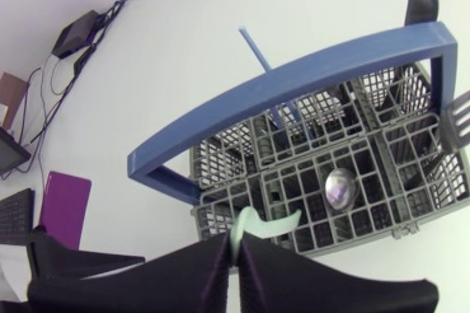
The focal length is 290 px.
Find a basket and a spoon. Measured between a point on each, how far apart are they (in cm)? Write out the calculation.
Basket: pixel (402, 222), depth ≈ 17.0 cm
Spoon: pixel (338, 187), depth ≈ 17.6 cm
Gap across the image ≈ 5.3 cm
Depth gap = 17.6 - 17.0 = 0.6 cm
Straight-line distance = √(gap across the image² + depth gap²) = √(5.3² + 0.6²) = 5.3 cm
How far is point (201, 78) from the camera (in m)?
0.475
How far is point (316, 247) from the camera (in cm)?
19.2
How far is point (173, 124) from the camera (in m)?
0.159
